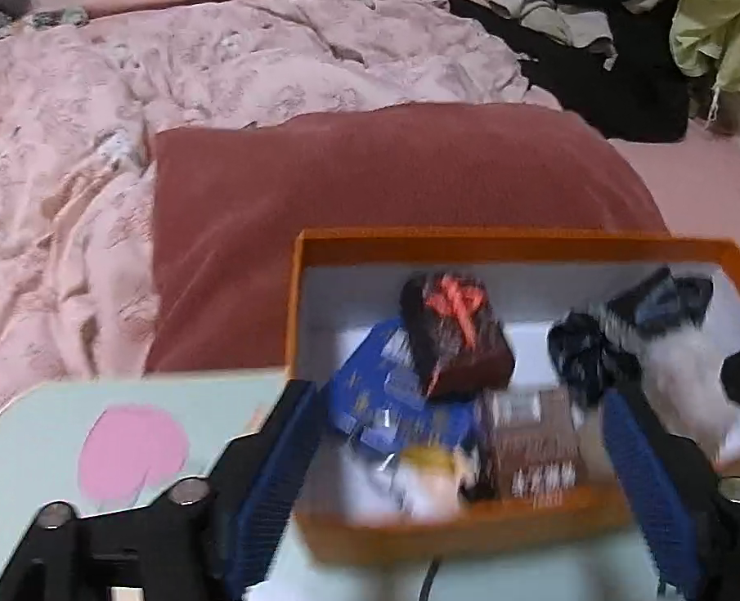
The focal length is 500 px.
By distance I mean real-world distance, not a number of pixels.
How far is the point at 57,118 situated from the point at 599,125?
31.59 inches

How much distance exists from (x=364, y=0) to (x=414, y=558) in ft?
3.184

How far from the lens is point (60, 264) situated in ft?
1.429

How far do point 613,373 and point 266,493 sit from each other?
18.5 centimetres

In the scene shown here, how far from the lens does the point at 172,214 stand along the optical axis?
32.8 centimetres

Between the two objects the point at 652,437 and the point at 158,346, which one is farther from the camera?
the point at 158,346

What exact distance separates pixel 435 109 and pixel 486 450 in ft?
0.751

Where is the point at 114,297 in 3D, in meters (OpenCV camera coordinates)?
(-0.210, 0.001, 0.375)

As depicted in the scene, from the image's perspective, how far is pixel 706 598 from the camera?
0.051 meters

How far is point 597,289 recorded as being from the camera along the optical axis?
0.809 ft

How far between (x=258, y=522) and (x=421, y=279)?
0.160 m

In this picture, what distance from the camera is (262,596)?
17.4 cm

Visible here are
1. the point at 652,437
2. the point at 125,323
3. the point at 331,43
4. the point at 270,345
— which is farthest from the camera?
the point at 331,43

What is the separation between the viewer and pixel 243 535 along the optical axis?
73mm

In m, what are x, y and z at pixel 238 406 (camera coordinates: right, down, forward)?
(-0.064, 0.050, 0.232)

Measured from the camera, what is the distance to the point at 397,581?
180mm

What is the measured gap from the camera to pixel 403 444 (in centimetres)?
19.9

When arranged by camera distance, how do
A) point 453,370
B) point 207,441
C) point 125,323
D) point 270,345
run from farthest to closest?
point 125,323 > point 270,345 > point 207,441 > point 453,370

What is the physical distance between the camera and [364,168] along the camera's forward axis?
27.2 centimetres

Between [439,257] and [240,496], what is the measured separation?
0.166 meters

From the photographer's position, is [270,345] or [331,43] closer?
[270,345]

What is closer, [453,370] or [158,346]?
[453,370]

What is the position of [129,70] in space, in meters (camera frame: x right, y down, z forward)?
(-0.391, -0.341, 0.666)
